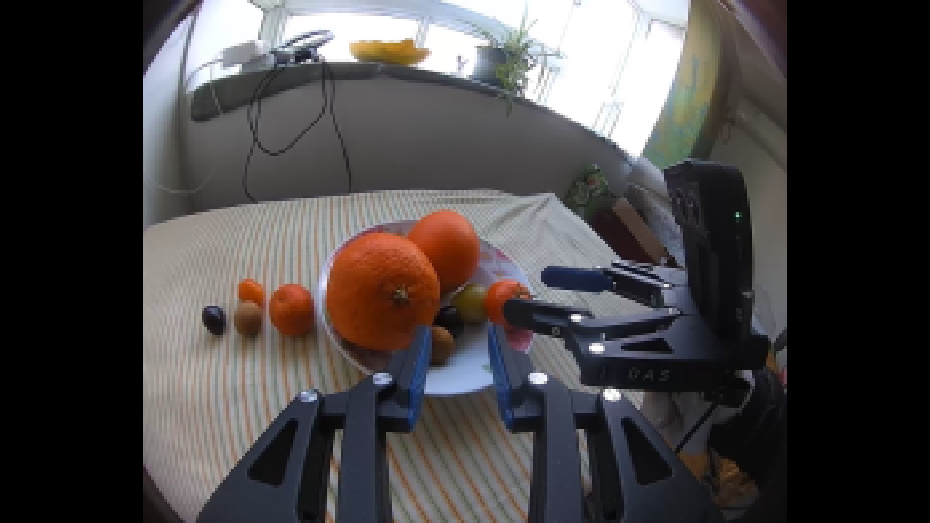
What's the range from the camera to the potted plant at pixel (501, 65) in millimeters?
Maybe 384 mm.

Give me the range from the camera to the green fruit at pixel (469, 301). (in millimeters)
That's 189 mm.

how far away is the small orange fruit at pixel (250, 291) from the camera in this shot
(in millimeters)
145 mm, roughly.

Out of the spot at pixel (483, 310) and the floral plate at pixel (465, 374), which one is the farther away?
The spot at pixel (483, 310).

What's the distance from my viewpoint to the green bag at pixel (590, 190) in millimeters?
About 737 mm.

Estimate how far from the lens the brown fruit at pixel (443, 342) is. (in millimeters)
156 mm, roughly.

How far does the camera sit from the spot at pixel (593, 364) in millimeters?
That's 84 mm.

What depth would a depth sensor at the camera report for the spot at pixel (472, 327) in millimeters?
Roughly 191 mm.

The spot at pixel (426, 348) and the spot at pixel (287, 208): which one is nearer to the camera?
The spot at pixel (426, 348) is closer to the camera.

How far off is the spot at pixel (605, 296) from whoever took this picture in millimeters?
Somewhere near 296 mm.

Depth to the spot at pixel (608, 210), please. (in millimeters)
About 765 mm from the camera.

